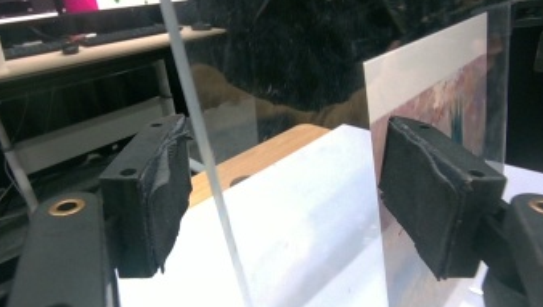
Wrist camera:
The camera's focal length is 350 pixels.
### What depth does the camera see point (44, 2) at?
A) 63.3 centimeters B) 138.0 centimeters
B)

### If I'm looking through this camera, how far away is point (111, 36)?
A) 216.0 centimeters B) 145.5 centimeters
B)

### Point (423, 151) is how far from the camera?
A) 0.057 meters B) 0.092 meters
B)

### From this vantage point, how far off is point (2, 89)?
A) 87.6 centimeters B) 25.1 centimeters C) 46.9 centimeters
A)

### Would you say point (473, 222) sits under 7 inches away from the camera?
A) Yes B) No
A)

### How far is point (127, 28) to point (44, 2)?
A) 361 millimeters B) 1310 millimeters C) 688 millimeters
A)

